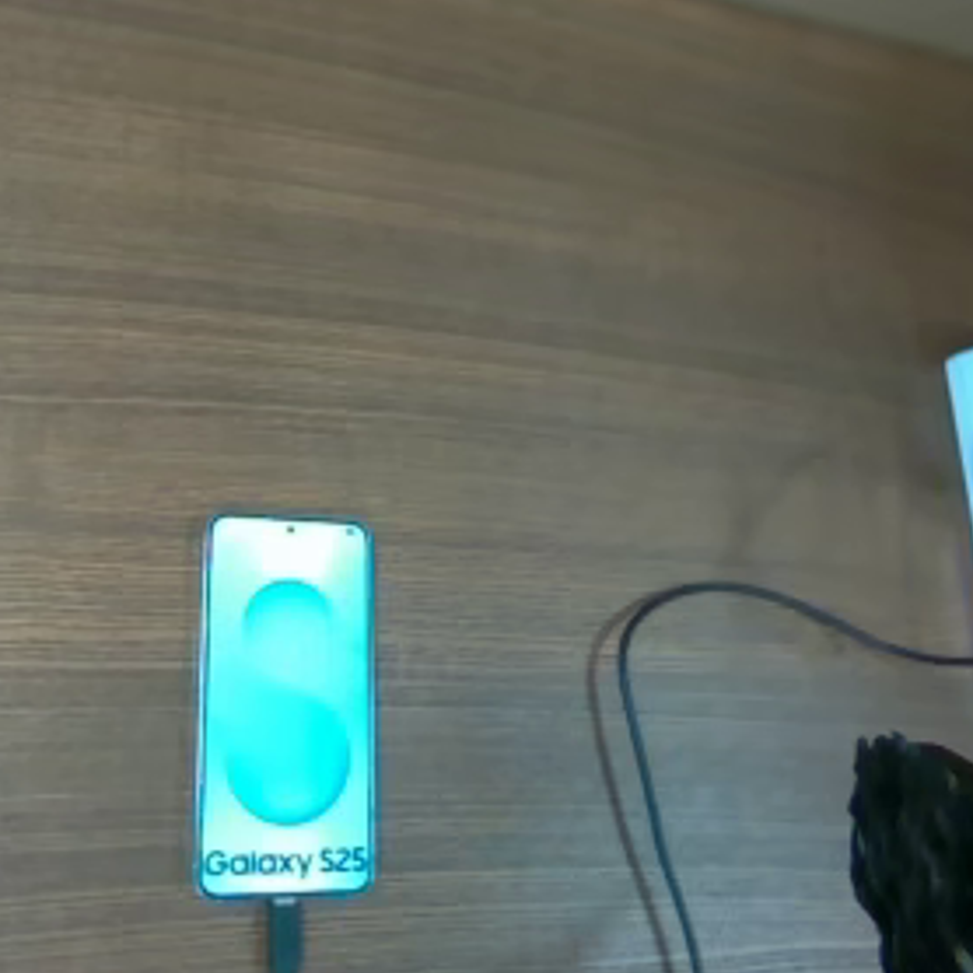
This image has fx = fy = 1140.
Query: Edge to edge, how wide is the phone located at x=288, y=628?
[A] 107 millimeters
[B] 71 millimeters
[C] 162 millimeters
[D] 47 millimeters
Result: B
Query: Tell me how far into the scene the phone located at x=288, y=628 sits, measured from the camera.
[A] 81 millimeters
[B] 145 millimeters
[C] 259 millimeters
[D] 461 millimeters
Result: D
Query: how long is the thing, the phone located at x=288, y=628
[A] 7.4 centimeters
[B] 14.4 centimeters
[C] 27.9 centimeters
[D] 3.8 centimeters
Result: B
